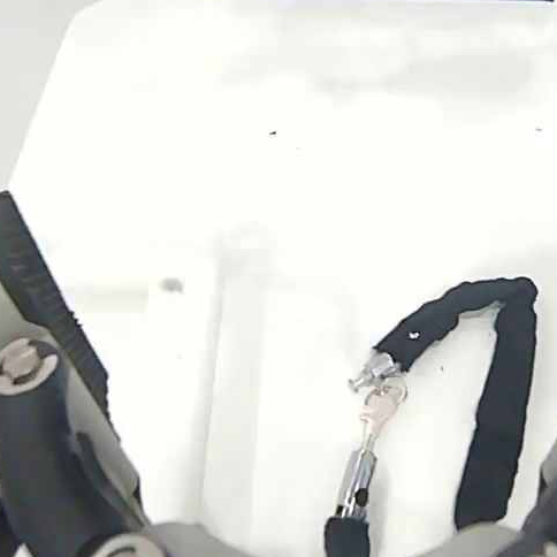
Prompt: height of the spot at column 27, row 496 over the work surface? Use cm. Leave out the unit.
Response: 32

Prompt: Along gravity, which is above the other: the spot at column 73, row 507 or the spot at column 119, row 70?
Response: spot at column 73, row 507

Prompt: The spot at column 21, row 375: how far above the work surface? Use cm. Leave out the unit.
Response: 32

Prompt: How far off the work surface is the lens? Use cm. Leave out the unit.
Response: 40

